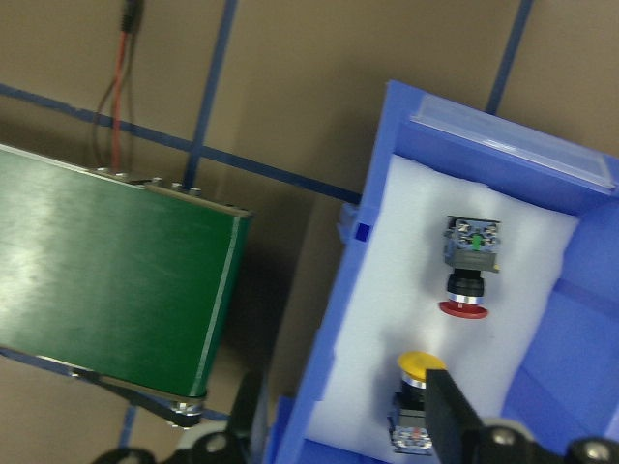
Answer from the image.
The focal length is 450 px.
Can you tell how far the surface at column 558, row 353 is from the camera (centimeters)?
Depth: 34.9 centimeters.
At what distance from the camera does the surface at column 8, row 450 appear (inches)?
Maybe 17.4 inches.
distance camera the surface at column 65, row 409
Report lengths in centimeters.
43.4 centimeters.
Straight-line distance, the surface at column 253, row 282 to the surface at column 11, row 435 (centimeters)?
I'd say 28.9 centimeters.
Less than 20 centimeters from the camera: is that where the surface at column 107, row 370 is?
nope
